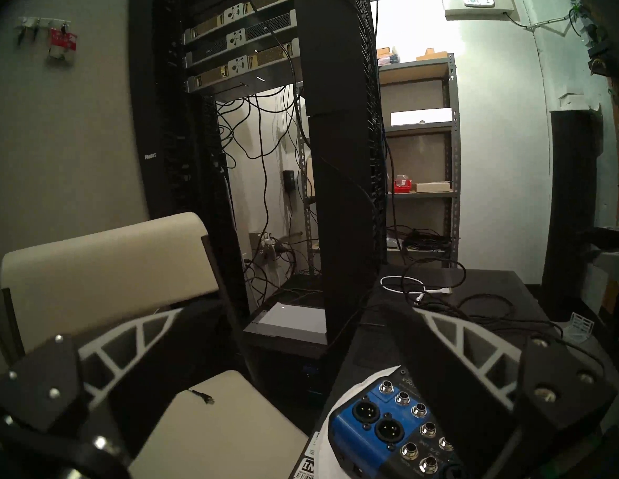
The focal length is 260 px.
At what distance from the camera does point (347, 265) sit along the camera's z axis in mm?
639

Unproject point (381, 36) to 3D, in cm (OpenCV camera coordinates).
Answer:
(48.4, -135.0, 152.1)

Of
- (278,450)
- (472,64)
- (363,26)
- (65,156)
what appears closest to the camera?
(278,450)

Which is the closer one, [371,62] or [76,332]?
[76,332]

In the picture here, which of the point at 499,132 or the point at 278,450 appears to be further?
the point at 499,132

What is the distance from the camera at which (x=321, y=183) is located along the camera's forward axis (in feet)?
2.00

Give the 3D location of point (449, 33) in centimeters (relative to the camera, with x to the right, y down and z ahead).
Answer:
(89.5, -129.9, 136.6)

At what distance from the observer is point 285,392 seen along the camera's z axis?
39.66 inches

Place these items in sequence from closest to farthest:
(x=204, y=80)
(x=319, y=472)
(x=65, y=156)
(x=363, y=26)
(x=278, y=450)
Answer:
1. (x=319, y=472)
2. (x=278, y=450)
3. (x=363, y=26)
4. (x=65, y=156)
5. (x=204, y=80)

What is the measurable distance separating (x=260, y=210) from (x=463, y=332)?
5.254ft

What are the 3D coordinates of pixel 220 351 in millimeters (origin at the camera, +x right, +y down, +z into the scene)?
(-370, 475, 1032)

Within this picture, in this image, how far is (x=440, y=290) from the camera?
1.676 feet

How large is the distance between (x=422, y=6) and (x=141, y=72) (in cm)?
173.9

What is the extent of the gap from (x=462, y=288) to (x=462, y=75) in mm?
1564

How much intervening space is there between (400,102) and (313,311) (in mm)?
1404

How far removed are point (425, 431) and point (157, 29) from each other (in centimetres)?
115.9

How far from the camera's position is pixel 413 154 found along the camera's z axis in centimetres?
162.7

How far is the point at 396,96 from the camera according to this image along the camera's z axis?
5.129ft

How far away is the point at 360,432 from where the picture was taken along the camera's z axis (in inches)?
7.00

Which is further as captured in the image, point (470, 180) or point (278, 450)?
point (470, 180)

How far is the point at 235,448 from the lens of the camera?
0.45 metres

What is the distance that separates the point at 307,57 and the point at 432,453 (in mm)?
684

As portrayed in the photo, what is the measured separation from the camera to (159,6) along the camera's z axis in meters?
0.68
